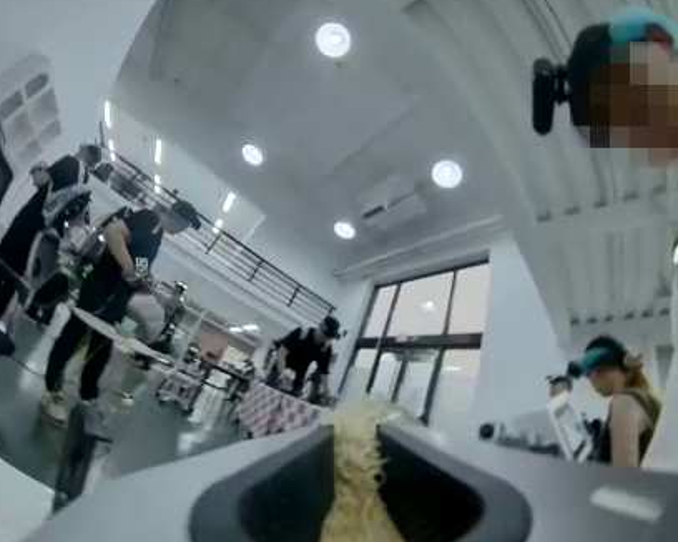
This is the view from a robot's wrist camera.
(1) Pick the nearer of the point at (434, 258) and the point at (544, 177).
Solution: point at (544, 177)
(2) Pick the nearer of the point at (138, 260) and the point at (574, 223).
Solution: point at (138, 260)
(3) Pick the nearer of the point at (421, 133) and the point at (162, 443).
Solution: point at (162, 443)
